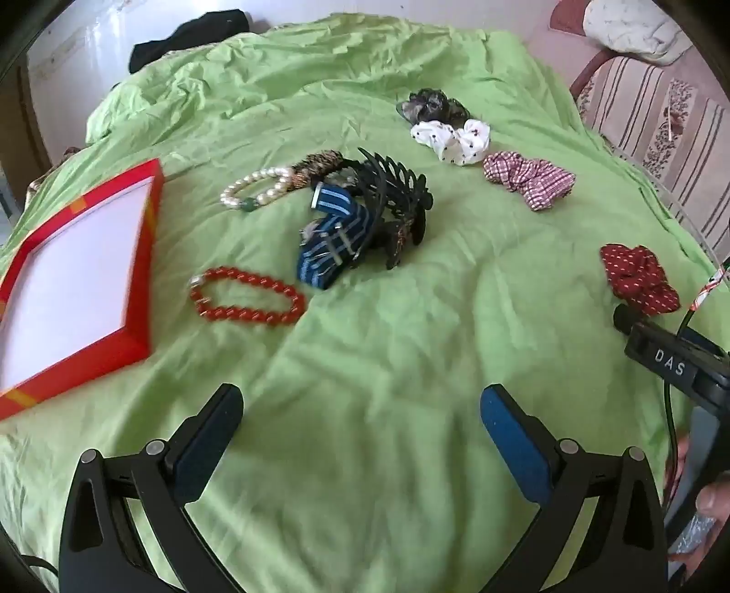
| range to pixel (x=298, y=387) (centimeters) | 12.2 |
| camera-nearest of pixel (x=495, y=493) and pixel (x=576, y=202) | pixel (x=495, y=493) |
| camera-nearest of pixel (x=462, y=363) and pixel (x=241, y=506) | pixel (x=241, y=506) |
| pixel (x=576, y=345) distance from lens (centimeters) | 13.7 |
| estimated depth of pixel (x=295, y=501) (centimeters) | 8.8 |
